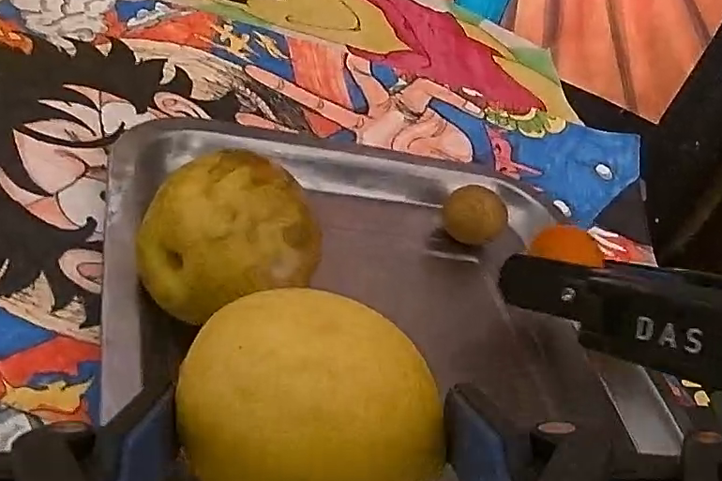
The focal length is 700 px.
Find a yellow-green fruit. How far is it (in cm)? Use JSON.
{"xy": [308, 408], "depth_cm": 12.5}
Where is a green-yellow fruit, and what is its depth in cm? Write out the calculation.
Position in the image: (231, 226)
Edge pixels: (137, 265), (306, 200)
Apparent size = √((306 - 137)² + (265 - 200)²) = 181 px
True size ≈ 5.1 cm
Distance = focal length · true size / apparent size = 700 · 5.1 / 181 = 19.7 cm
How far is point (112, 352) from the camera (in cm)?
17.5
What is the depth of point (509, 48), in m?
0.559
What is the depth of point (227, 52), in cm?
34.6
